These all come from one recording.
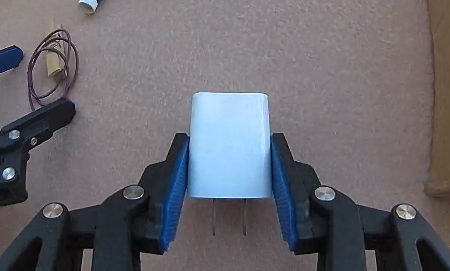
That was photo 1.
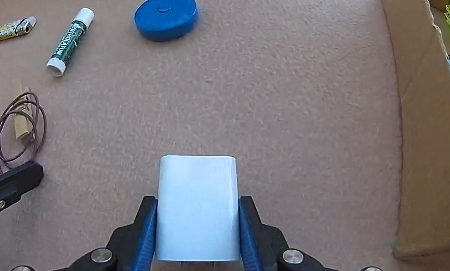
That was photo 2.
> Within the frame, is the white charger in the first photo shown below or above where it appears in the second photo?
Above
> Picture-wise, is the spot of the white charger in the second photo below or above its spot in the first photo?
Below
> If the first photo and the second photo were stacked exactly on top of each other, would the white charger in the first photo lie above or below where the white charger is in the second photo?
Above
